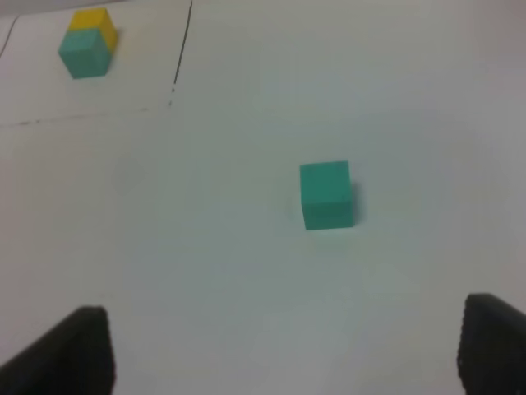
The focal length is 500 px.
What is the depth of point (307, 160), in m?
0.467
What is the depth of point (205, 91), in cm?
54.7
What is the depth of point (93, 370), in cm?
10.3
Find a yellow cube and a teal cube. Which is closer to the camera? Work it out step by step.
Yellow cube: pixel (92, 18), depth ≈ 57.9 cm
Teal cube: pixel (327, 206), depth ≈ 39.2 cm
Comparison: 39.2 < 57.9
Closer to the camera: teal cube
